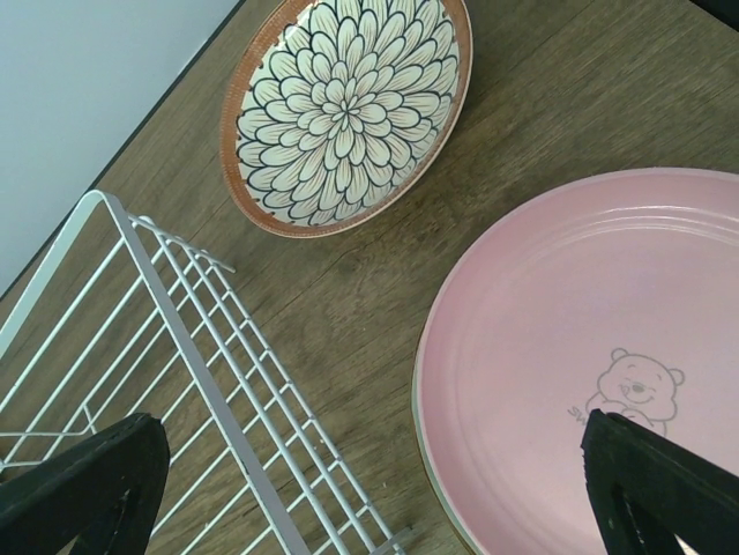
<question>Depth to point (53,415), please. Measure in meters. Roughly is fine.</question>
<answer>0.48 meters</answer>
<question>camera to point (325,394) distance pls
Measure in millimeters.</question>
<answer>313 millimeters</answer>
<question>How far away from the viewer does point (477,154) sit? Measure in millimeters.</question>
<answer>286 millimeters</answer>
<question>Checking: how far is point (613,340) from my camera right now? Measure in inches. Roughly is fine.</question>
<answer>8 inches</answer>
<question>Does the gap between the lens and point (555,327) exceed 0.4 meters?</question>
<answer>nope</answer>
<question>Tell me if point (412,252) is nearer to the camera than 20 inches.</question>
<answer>yep</answer>
